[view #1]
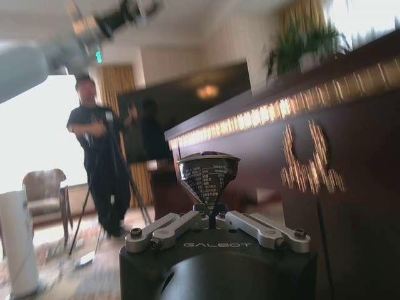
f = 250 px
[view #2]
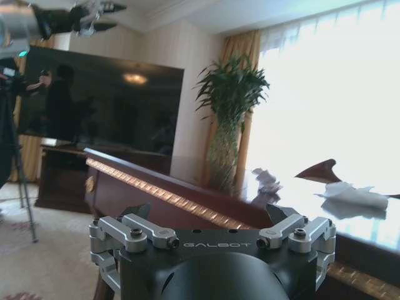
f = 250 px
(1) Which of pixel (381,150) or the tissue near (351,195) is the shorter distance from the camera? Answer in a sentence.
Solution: Between pixel (381,150) and the tissue near (351,195), the one closer to the camera is the tissue near (351,195).
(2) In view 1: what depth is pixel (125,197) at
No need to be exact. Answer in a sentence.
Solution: The camera sees pixel (125,197) at a depth of 8ft.
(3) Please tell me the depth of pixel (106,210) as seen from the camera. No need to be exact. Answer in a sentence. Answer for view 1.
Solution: The depth of pixel (106,210) is 8ft.
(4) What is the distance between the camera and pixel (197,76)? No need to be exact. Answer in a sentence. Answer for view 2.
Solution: Pixel (197,76) lies at roughly 10ft from the camera.
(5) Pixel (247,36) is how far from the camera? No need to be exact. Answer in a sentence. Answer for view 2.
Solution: The estimated depth of pixel (247,36) from the camera is 9ft.
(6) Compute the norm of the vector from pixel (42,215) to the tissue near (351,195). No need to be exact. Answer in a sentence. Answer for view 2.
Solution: Going straight from pixel (42,215) to the tissue near (351,195) covers 8ft.
